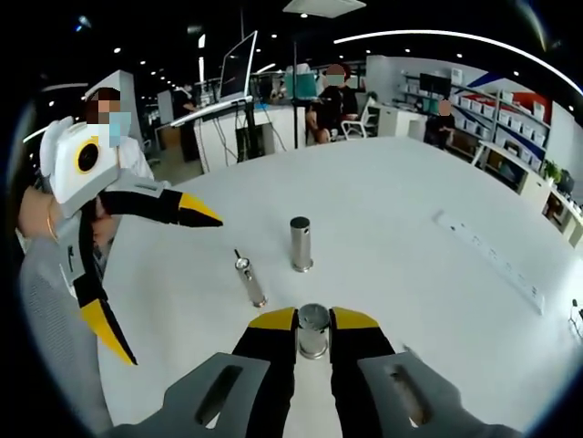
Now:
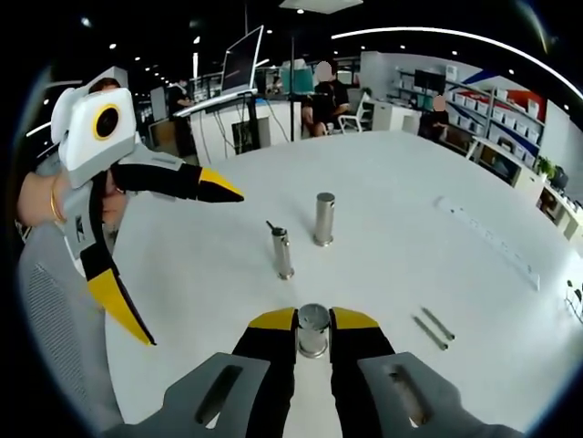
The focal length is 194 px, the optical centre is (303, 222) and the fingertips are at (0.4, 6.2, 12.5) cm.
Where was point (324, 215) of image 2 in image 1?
[300, 242]
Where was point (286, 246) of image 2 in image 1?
[250, 279]
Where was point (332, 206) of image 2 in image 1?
[306, 233]
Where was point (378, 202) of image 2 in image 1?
[369, 219]
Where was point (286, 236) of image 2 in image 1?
[250, 269]
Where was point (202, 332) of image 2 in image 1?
[186, 350]
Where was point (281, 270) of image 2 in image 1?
[252, 299]
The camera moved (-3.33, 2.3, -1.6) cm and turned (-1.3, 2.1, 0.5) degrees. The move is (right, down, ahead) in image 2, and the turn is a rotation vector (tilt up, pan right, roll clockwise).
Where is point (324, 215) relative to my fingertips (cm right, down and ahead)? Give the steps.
Match in image 1: (300, 242)
Lens distortion: small
With the camera's turn undone = (300, 242) rotated by (1.3, -2.1, -0.5) degrees = (293, 238)
Shift in x = 293 - 324 = -31 px
Pixels from centre = 293 - 303 = -10 px
Depth = (focal length · move right - pixels from centre · move ahead) / shift = (194 · (-3.33) - (-10) · (-1.6)) / (-31) = (-646.02 - 16) / (-31) = -662.02 / (-31) = 21.4 cm
Right of the camera = (x - centre x) · depth / focal length = (324 - 303) · 21.4 / 194 = 2.3 cm
Down from the camera = (y - centre y) · depth / focal length = (215 - 222) · 21.4 / 194 = -0.8 cm
From the fingertips = (right, down, depth) - fingertips = (2.3, -0.8, 21.4) - (0.4, 6.2, 12.5) = (1.9, -7.0, 8.9) cm
Between the fingers? no
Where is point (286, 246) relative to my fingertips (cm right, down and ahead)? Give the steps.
Match in image 1: (250, 279)
Lens distortion: small
With the camera's turn undone = (250, 279) rotated by (1.3, -2.1, -0.5) degrees = (243, 275)
Shift in x = 243 - 286 = -43 px
Pixels from centre = 243 - 303 = -60 px
Depth = (focal length · move right - pixels from centre · move ahead) / shift = (194 · (-3.33) - (-60) · (-1.6)) / (-43) = (-646.02 - 96) / (-43) = -742.02 / (-43) = 17.3 cm
Right of the camera = (x - centre x) · depth / focal length = (286 - 303) · 17.3 / 194 = -1.5 cm
Down from the camera = (y - centre y) · depth / focal length = (246 - 222) · 17.3 / 194 = 2.1 cm
From the fingertips = (right, down, depth) - fingertips = (-1.5, 2.1, 17.3) - (0.4, 6.2, 12.5) = (-1.9, -4.1, 4.8) cm
Between the fingers? no
